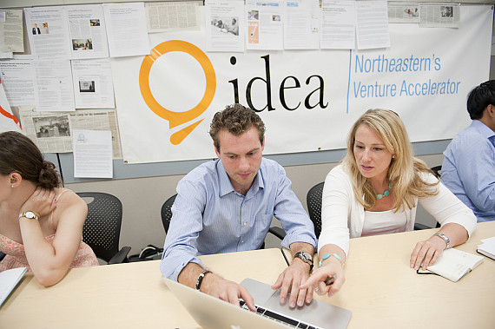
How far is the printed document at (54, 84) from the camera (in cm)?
200.6
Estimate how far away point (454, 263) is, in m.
1.040
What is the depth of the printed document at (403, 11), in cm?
225.8
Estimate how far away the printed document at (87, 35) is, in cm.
195.5
